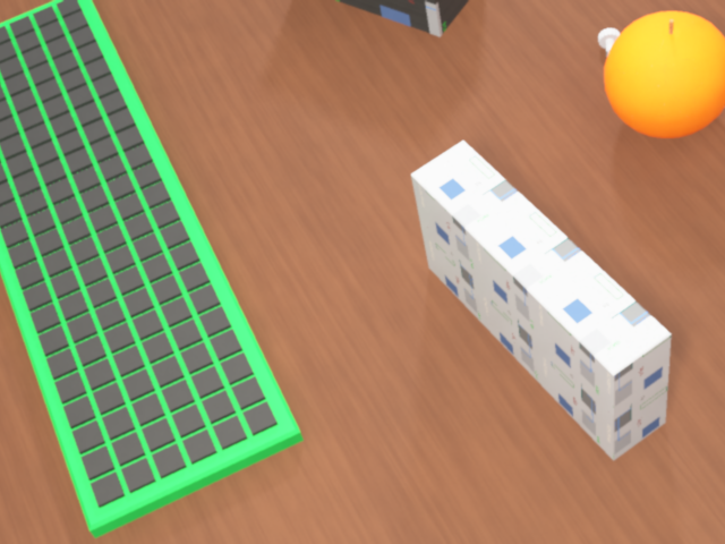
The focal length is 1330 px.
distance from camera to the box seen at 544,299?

68.8 centimetres or so.

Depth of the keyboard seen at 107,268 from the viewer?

Around 84.6 centimetres.

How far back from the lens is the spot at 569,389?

Around 72.7 centimetres.

